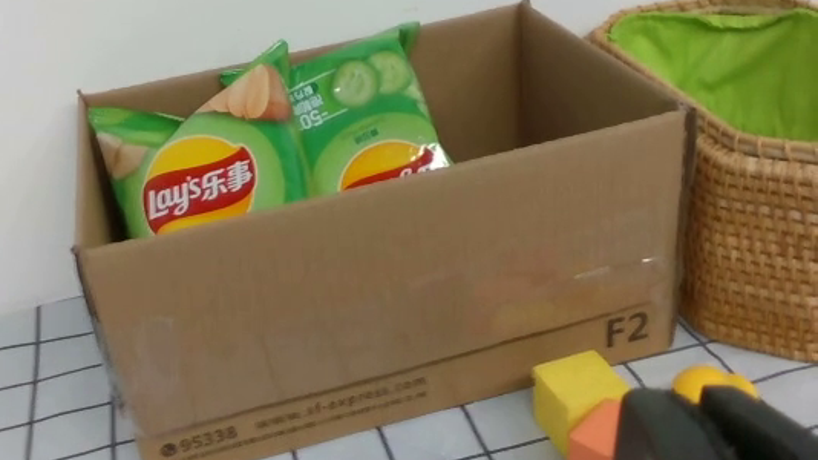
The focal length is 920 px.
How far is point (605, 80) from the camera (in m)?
0.54
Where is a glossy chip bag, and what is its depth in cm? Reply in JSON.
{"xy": [366, 129], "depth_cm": 58.9}
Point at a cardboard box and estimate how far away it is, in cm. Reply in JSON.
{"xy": [313, 321], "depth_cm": 47.1}
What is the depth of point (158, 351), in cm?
45.8
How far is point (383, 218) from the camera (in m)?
0.45
